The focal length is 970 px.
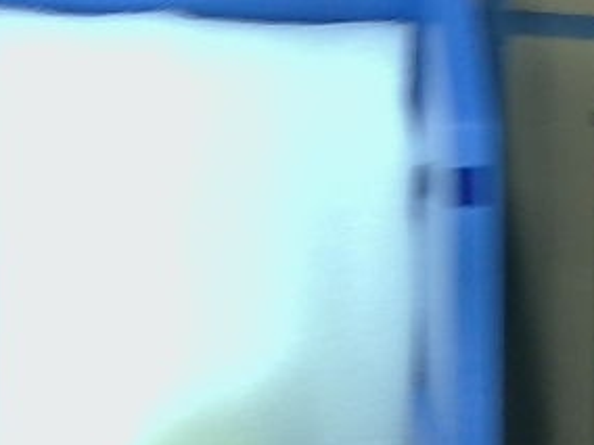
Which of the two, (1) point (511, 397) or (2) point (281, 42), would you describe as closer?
(2) point (281, 42)

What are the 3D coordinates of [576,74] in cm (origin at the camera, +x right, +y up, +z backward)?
(10.9, 5.8, -36.8)

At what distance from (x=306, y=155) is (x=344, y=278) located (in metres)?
0.05

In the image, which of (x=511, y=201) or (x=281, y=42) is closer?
(x=281, y=42)

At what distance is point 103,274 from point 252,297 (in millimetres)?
53

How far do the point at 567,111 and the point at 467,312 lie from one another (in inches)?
6.19

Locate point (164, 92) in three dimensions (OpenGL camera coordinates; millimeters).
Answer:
(-47, 46, -351)

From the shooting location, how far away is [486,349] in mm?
245

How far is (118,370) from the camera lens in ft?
1.17

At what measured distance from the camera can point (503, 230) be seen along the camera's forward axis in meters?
0.37

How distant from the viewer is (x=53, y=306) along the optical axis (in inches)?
14.11

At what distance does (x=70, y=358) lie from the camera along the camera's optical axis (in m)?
0.36

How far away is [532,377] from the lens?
37.7 centimetres

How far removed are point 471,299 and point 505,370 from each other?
14.8cm

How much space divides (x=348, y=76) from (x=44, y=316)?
13.6cm

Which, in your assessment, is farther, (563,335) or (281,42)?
(563,335)

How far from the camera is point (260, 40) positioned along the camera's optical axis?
347mm

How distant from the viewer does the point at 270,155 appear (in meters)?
0.35

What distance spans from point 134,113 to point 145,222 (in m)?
0.04

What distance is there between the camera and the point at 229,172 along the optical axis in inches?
13.81

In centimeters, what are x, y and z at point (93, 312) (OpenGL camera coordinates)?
(-7.1, -3.1, -35.7)
